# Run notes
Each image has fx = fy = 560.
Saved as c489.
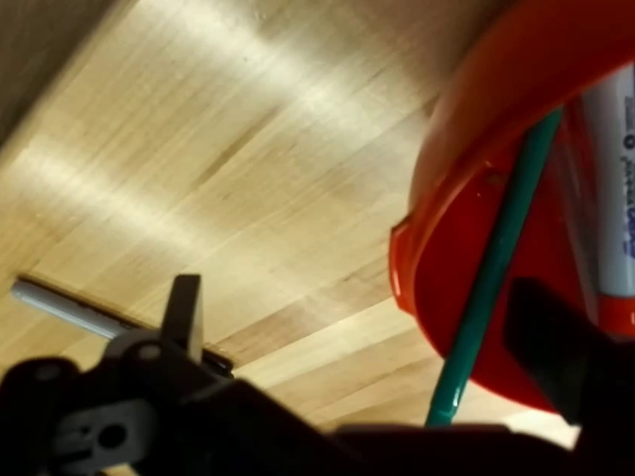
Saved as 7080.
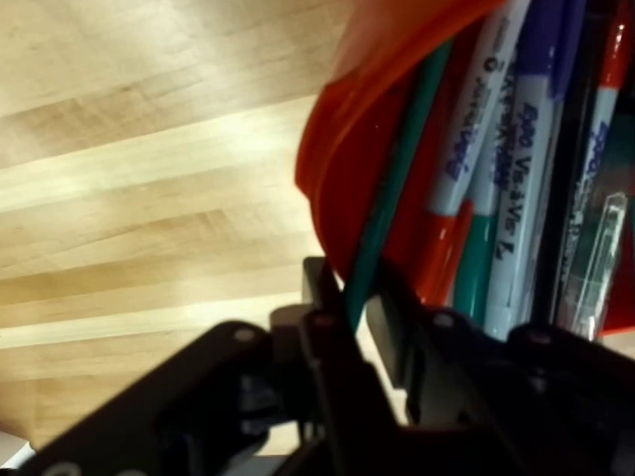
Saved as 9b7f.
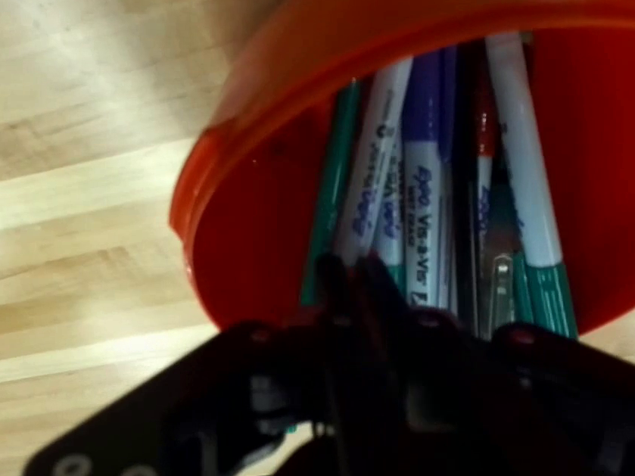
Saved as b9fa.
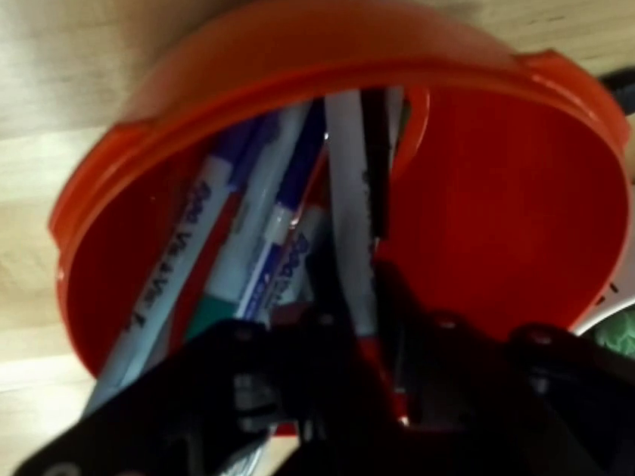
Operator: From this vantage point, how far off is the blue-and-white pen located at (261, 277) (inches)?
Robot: 5.8
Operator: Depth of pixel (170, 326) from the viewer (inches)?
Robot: 5.5
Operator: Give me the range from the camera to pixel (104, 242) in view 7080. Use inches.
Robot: 11.2
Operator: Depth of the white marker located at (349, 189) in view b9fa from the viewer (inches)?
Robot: 5.9
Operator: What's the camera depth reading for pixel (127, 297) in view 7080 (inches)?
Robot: 12.9
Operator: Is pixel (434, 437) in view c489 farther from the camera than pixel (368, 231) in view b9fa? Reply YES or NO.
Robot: NO
